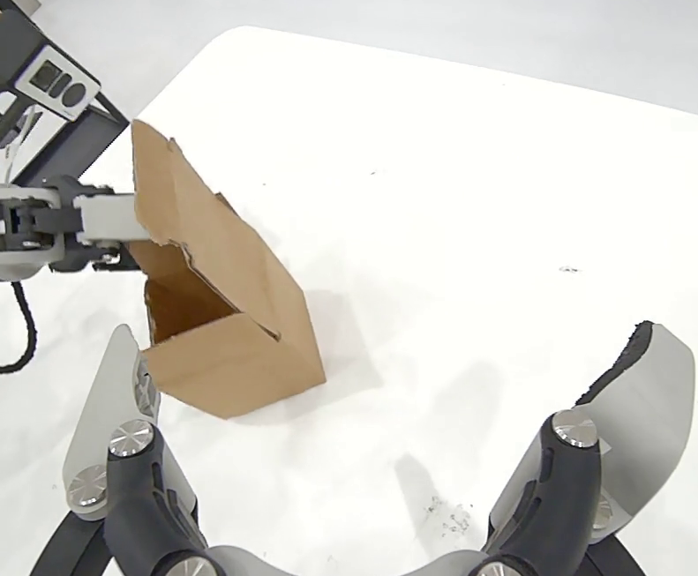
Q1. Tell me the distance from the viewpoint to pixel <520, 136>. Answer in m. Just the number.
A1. 0.328

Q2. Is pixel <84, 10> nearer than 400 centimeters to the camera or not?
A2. yes

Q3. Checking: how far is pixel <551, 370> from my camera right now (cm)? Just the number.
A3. 24.0

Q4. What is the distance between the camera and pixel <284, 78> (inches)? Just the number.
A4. 19.1

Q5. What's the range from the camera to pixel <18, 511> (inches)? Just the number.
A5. 13.5

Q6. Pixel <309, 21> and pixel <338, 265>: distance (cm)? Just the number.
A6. 186.6

